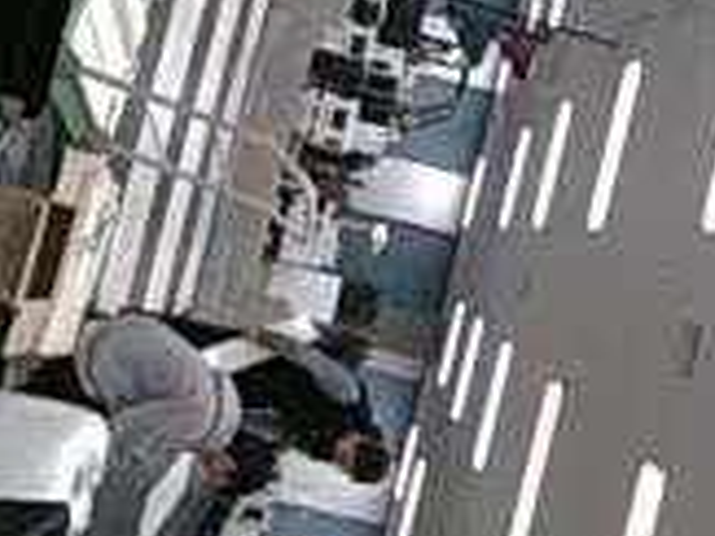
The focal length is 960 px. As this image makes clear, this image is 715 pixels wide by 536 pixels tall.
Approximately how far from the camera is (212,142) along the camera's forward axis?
6.17 meters

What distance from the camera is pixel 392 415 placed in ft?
41.55

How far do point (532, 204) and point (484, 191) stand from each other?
1819 millimetres

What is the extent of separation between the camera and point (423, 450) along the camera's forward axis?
12043mm

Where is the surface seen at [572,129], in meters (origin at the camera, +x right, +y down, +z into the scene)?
(1.976, -1.267, 8.521)

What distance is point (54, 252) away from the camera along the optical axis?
3.03 m

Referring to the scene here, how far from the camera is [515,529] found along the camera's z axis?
7014 mm

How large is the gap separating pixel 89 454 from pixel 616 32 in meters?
6.33

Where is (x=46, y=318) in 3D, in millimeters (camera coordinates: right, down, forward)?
(-963, 153, 3068)

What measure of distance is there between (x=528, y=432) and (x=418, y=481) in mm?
4755

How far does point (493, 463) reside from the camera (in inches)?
329.55

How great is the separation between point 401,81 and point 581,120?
2792mm

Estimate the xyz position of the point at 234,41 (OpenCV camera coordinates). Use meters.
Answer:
(-0.736, -1.388, 5.826)

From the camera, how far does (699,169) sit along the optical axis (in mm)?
4976

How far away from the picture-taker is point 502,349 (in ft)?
30.66

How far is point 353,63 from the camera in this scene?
9.42 meters

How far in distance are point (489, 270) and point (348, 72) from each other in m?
3.37

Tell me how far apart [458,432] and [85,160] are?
327.32 inches
